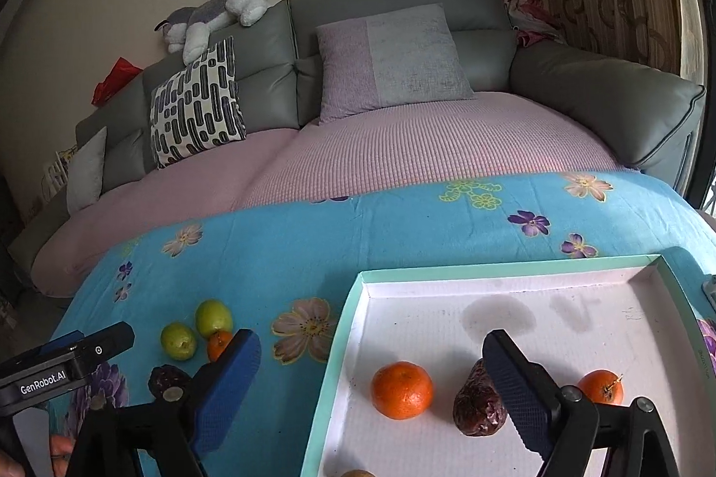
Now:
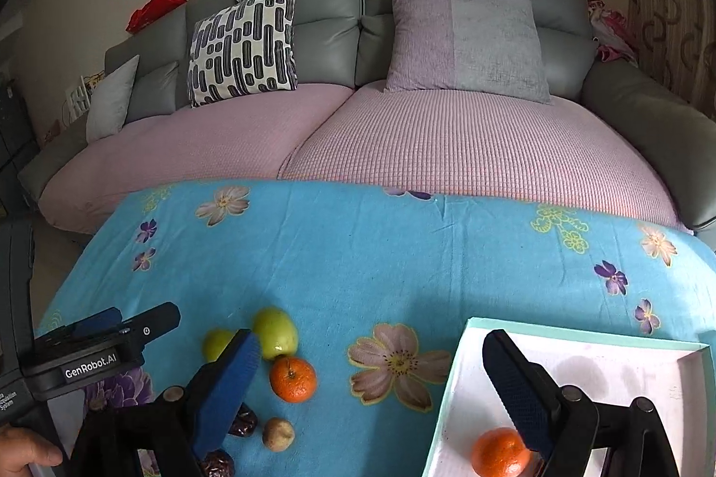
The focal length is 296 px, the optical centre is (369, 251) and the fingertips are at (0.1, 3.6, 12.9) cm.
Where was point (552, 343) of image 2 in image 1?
[455, 285]
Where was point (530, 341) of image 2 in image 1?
[428, 287]
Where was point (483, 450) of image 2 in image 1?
[376, 386]
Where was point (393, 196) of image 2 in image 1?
[315, 204]
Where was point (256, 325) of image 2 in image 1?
[197, 314]
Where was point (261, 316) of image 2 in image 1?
[201, 307]
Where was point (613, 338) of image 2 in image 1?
[528, 266]
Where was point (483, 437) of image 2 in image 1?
[377, 374]
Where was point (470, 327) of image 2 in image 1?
[358, 282]
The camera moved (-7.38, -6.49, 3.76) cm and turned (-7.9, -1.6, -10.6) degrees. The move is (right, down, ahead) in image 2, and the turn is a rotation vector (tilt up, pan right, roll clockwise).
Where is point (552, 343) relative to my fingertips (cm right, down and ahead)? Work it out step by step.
Same point in image 1: (455, 285)
Lens distortion: too large to triangulate
Estimated depth ≈ 19.4 cm
Right of the camera ≈ 14.5 cm
Down from the camera ≈ 7.3 cm
From the fingertips = (right, down, depth) − fingertips = (14.5, 7.3, 19.4) − (0.1, 3.6, 12.9) = (14.4, 3.7, 6.5) cm
Between the fingers? no
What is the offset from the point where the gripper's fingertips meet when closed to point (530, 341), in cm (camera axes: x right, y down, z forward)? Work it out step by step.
Same point in image 1: (428, 287)
Lens distortion: too large to triangulate
Estimated depth ≈ 19.9 cm
Right of the camera ≈ 12.6 cm
Down from the camera ≈ 7.0 cm
From the fingertips = (right, down, depth) − fingertips = (12.6, 7.0, 19.9) − (0.1, 3.6, 12.9) = (12.5, 3.4, 7.0) cm
Between the fingers? no
